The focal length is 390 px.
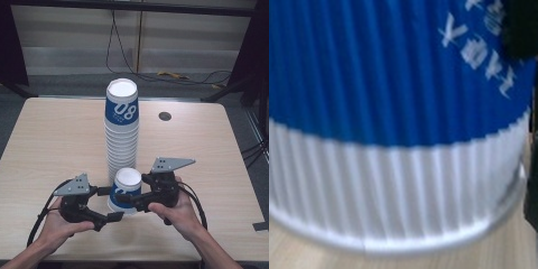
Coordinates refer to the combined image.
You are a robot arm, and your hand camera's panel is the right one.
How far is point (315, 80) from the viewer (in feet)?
0.232

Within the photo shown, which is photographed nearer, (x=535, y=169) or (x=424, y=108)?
(x=424, y=108)

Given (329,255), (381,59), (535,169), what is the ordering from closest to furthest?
(381,59) < (535,169) < (329,255)

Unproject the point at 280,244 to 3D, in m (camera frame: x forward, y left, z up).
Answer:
(0.191, 0.062, -0.055)

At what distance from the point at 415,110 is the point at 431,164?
0.012 metres

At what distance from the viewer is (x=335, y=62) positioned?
0.225ft

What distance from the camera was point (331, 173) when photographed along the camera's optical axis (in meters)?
0.077

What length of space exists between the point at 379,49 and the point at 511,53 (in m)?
0.023

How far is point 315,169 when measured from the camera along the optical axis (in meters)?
0.077

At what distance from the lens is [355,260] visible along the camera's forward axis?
0.661 ft

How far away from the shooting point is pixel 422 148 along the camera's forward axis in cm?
7.5

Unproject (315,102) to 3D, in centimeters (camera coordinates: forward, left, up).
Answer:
(7.2, 1.7, 0.6)

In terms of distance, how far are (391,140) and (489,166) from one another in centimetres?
2.3

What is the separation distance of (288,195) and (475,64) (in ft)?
0.150

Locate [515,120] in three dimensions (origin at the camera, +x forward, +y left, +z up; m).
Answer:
(0.085, -0.022, 0.003)

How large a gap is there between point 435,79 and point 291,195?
3.8 centimetres

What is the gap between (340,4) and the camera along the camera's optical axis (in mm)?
65

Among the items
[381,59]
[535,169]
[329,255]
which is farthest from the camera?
[329,255]

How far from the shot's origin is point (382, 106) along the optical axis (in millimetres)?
71

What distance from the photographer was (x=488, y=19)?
0.229 ft

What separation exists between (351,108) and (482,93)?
0.024 m

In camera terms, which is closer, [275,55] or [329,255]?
[275,55]

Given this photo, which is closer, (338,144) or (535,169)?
(338,144)
